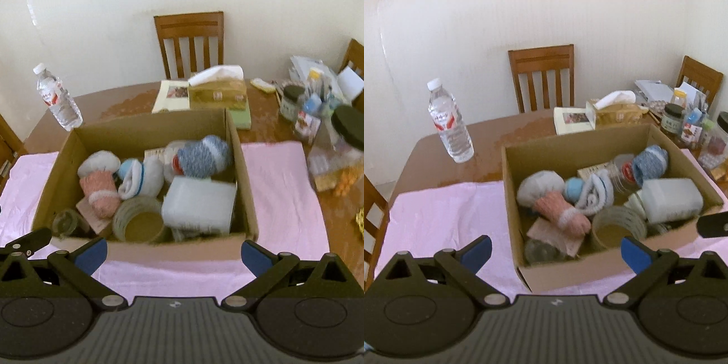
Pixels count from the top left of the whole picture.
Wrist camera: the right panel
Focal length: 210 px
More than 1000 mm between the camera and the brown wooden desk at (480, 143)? No
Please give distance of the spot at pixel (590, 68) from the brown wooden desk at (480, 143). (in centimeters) ~100.0 cm
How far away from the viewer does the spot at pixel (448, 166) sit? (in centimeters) ~50.2 cm
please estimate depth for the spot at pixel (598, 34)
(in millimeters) ~1022 mm
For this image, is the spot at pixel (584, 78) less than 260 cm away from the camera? Yes
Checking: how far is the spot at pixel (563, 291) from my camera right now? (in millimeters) ~266 mm
